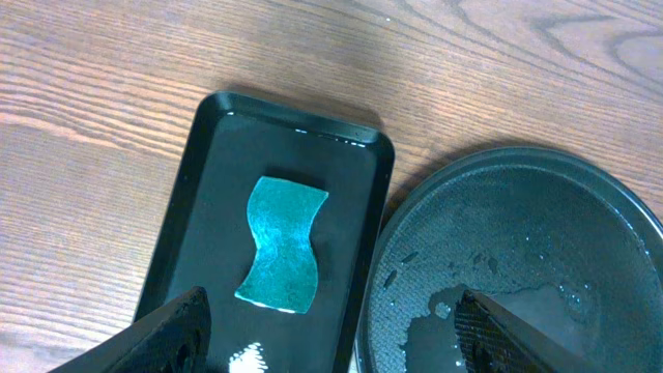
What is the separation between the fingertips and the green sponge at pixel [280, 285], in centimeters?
Approx. 22 cm
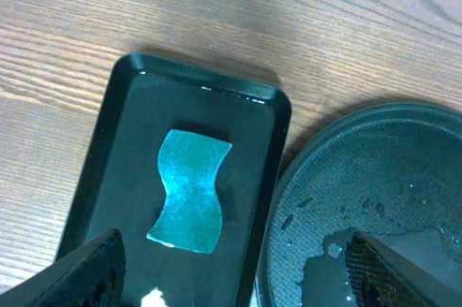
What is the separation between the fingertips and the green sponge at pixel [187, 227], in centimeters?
Approx. 22 cm
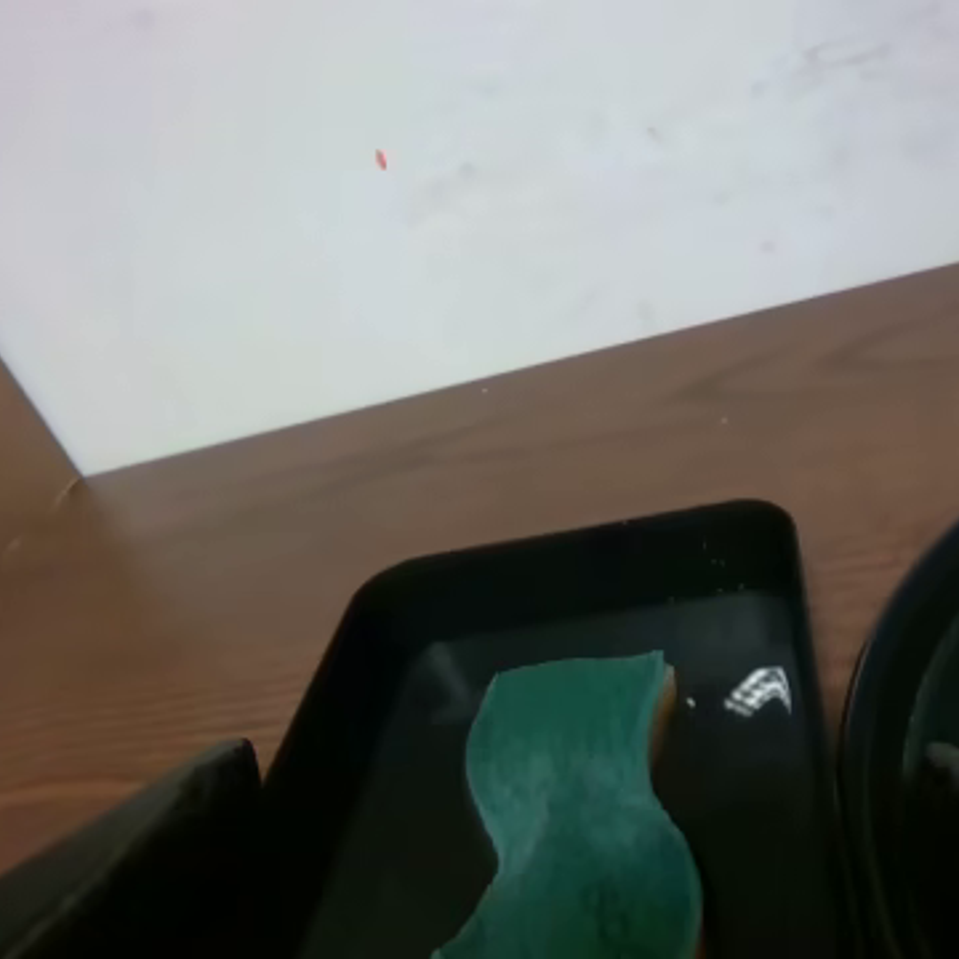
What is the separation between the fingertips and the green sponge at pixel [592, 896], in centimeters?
Approx. 16 cm
